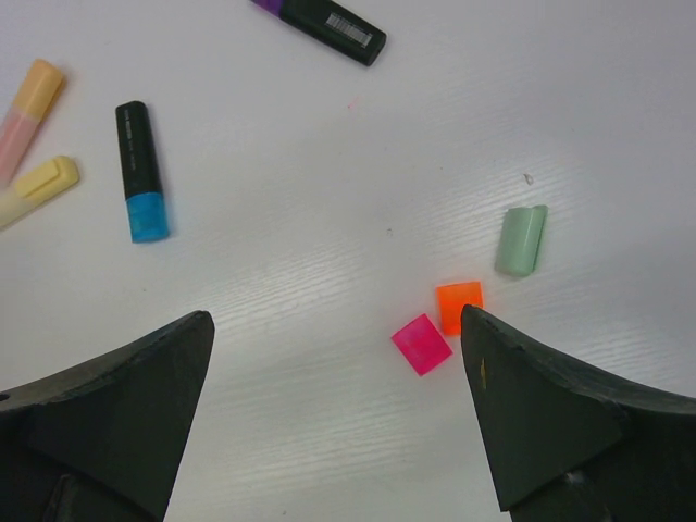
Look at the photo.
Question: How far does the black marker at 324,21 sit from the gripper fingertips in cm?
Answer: 22.4

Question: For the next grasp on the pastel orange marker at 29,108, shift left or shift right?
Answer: left

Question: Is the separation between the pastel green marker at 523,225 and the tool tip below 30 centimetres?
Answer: yes

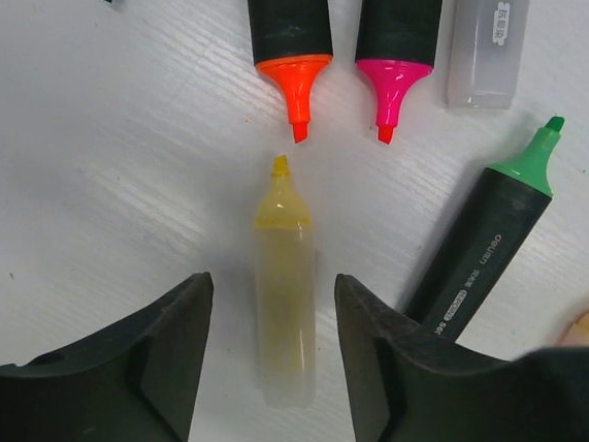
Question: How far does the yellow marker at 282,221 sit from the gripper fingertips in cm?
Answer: 2.3

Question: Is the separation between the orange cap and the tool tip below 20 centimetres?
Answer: yes

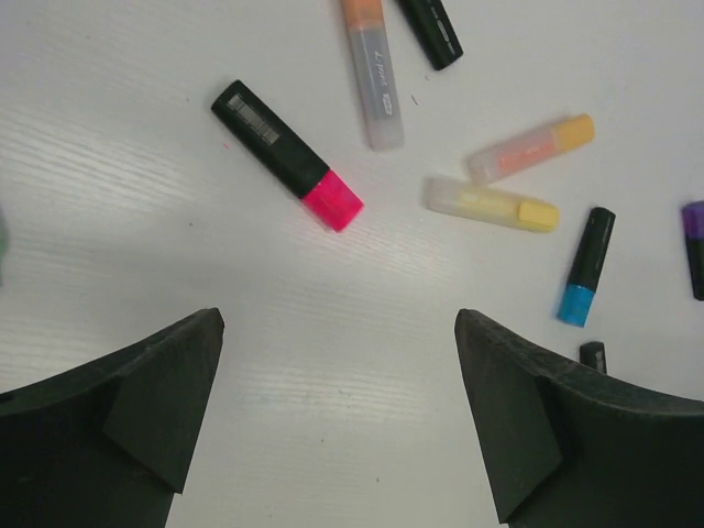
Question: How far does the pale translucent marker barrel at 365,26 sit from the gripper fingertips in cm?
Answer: 19.9

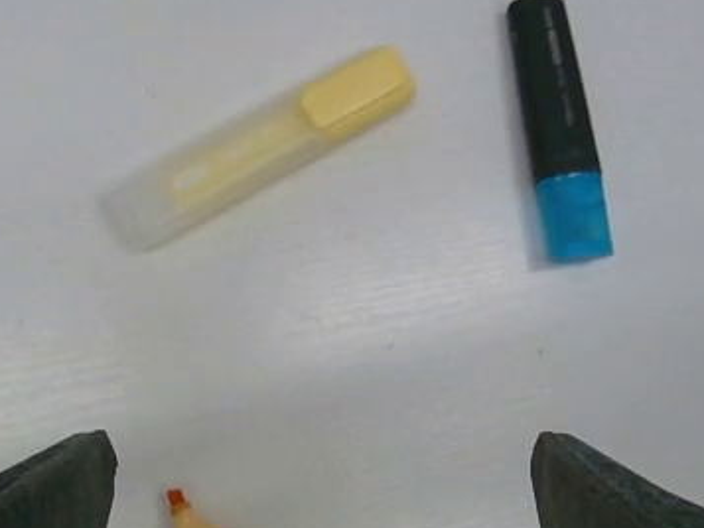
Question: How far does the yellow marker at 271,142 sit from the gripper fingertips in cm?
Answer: 15.2

